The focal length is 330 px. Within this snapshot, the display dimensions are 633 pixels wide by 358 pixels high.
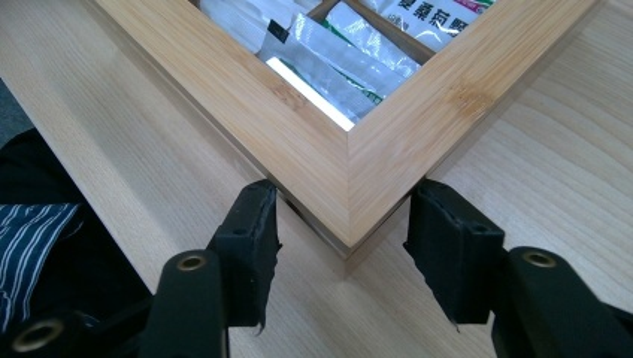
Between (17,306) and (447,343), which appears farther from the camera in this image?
(17,306)

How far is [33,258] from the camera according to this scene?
204mm

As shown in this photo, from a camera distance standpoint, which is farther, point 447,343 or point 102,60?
point 102,60

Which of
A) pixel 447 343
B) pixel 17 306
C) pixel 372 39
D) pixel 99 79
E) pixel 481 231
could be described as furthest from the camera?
pixel 99 79

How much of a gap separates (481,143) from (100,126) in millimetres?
240

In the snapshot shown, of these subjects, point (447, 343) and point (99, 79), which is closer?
point (447, 343)

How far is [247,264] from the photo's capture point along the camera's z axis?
0.072m

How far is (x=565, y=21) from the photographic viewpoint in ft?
0.311

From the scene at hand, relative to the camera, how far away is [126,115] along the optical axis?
21.4 centimetres

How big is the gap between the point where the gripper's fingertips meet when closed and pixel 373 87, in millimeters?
46

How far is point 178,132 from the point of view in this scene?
0.677 ft

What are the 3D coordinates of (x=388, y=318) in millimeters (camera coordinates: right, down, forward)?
(36, 69, 159)

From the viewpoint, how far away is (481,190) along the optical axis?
18.0 cm

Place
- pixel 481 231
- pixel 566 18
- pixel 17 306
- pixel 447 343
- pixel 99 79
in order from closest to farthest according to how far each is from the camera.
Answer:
pixel 481 231
pixel 566 18
pixel 447 343
pixel 17 306
pixel 99 79

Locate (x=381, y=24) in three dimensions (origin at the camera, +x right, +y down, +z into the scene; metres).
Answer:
(0.027, -0.064, 0.135)

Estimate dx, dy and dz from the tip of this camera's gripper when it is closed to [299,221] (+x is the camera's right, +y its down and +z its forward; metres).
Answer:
(-0.018, 0.017, 0.067)

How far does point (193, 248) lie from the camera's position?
178mm

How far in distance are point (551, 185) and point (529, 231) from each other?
31 mm

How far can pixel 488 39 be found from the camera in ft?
0.308

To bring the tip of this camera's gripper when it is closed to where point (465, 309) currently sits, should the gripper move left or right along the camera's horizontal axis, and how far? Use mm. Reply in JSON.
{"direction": "right", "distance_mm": 25}

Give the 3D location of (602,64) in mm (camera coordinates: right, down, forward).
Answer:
(181, -72, 204)

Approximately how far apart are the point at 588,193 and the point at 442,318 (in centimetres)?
10.7

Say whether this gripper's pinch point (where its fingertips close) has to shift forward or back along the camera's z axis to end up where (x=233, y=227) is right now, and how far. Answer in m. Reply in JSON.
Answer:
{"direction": "back", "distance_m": 0.038}

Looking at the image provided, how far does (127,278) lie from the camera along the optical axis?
0.236 m

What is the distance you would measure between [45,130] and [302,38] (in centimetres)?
19.5
